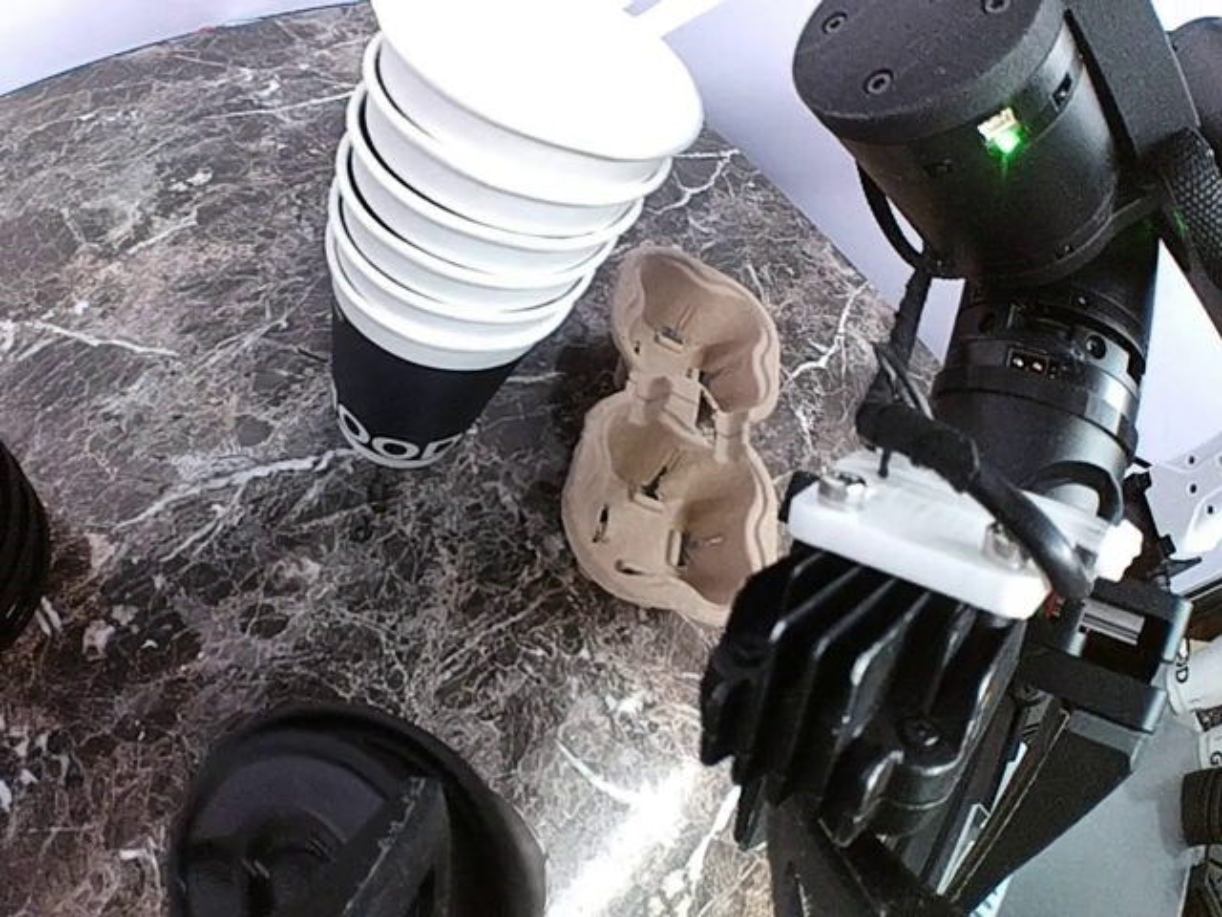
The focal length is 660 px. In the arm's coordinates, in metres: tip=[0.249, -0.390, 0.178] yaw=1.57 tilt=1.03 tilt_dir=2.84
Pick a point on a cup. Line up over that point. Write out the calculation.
Cup: at (413, 381)
Where the gripper would land: (421, 806)
Gap right in the picture ≈ -0.031 m
Gap up in the picture ≈ 0.131 m
Picture right, in the arm's axes = (cos(yaw), sin(yaw)) = (cos(1.57), sin(1.57)) = (0.001, 1.000)
Picture up, in the arm's axes = (-sin(yaw), cos(yaw)) = (-1.000, 0.001)
Move = gap right · picture right + gap up · picture up = -0.031 · (0.001, 1.000) + 0.131 · (-1.000, 0.001) = (-0.131, -0.031) m
Goal = tip + move = (0.249, -0.390) + (-0.131, -0.031) = (0.118, -0.421) m
Length of the move = √((-0.131)² + (-0.031)²) = 0.135 m
Lined up before the move (within 0.02 m)? 0.135 ≥ 0.02, so no
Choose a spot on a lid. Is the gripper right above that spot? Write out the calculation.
Lid: at (569, 75)
Where the gripper would land: (421, 806)
Gap right in the picture ≈ -0.022 m (measured in the arm's xy plane; from this camera angle, the point appears right of the landing spot)
Gap up in the picture ≈ 0.145 m
Picture right, in the arm's axes = (cos(yaw), sin(yaw)) = (cos(1.57), sin(1.57)) = (0.001, 1.000)
Picture up, in the arm's axes = (-sin(yaw), cos(yaw)) = (-1.000, 0.001)
Move = gap right · picture right + gap up · picture up = -0.022 · (0.001, 1.000) + 0.145 · (-1.000, 0.001) = (-0.145, -0.022) m
Goal = tip + move = (0.249, -0.390) + (-0.145, -0.022) = (0.104, -0.412) m
Length of the move = √((-0.145)² + (-0.022)²) = 0.147 m
Lined up (within 0.02 m)? 0.147 ≥ 0.02, so no
